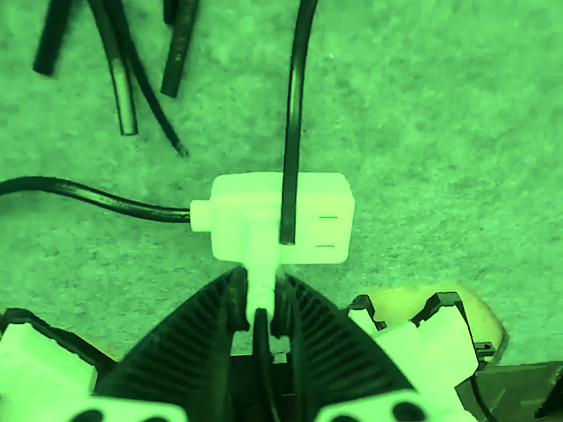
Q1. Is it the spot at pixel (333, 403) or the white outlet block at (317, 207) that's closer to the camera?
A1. spot at pixel (333, 403)

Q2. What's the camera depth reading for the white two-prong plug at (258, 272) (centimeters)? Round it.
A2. 13

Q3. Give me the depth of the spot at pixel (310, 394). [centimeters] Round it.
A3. 8

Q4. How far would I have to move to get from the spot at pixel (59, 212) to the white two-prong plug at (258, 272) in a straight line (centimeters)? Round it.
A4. 9

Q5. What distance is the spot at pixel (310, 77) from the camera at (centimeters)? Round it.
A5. 14

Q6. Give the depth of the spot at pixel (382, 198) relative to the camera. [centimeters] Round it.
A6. 18

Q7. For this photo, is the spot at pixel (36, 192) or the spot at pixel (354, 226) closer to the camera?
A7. spot at pixel (36, 192)

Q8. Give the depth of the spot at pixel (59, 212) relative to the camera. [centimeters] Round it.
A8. 16

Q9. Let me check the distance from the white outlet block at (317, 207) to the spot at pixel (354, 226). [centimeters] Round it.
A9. 4

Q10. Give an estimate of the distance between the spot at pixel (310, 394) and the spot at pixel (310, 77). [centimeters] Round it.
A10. 10

